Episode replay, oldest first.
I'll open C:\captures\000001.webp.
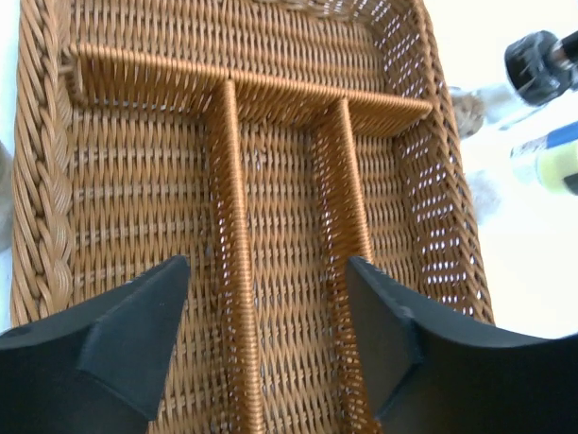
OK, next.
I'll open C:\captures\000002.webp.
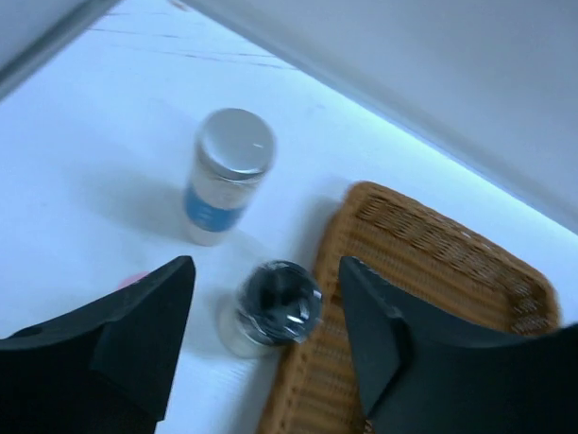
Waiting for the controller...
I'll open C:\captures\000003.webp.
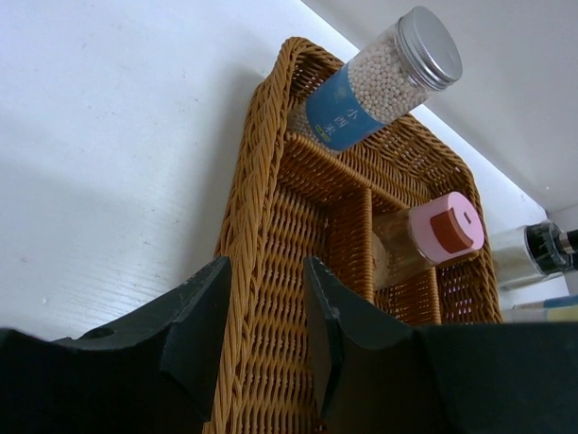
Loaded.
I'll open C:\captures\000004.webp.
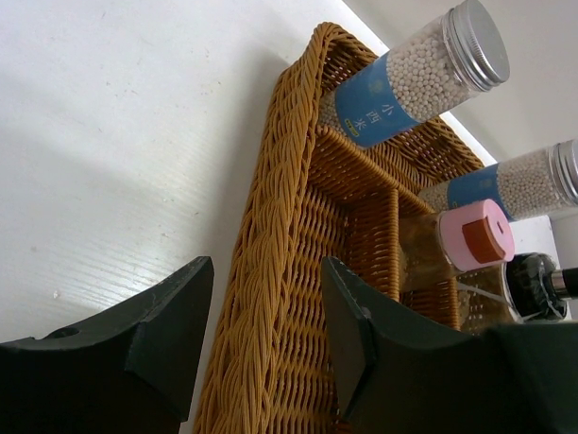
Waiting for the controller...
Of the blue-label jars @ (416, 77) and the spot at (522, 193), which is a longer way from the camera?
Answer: the spot at (522, 193)
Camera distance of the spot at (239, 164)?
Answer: 28.1 centimeters
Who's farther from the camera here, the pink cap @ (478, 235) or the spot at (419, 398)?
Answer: the pink cap @ (478, 235)
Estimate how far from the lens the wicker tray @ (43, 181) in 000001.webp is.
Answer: 16.7 centimeters
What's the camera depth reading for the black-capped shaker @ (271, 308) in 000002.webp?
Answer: 26.5 centimeters
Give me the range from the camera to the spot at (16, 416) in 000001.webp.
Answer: 5.6 centimeters
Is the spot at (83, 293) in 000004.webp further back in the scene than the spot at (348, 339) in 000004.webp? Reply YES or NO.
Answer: YES
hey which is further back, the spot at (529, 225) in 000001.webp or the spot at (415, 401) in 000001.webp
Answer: the spot at (529, 225) in 000001.webp
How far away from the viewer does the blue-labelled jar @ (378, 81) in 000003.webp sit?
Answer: 26.4 centimeters
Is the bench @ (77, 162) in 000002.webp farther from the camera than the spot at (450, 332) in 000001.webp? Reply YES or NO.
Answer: YES
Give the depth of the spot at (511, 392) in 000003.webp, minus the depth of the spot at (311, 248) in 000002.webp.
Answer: -39.6 centimeters
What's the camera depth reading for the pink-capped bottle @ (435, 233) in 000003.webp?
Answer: 27.2 centimeters
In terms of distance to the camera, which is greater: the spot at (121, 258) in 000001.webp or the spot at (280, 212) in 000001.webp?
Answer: the spot at (280, 212) in 000001.webp
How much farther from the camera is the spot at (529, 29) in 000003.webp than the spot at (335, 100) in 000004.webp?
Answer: 20.8 centimeters
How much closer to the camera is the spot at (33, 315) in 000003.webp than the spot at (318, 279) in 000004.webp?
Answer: 9.7 centimeters
